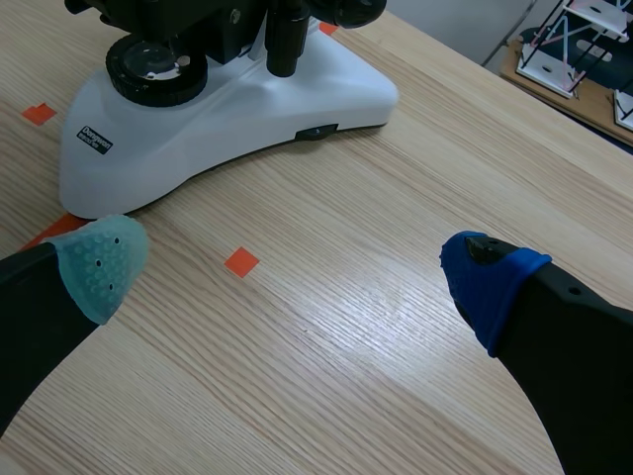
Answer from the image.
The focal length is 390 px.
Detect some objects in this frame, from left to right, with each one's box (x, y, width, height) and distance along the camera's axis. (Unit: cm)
- orange tape square: [21, 214, 68, 36]; 28.0 cm
- orange tape square: [22, 103, 34, 23]; 31.6 cm
- white microscope: [60, 0, 339, 219]; 25.6 cm
- orange tape square: [225, 247, 34, 31]; 29.5 cm
- orange tape square: [319, 22, 19, 14]; 44.1 cm
- white metal frame: [516, 0, 115, 98]; 102.2 cm

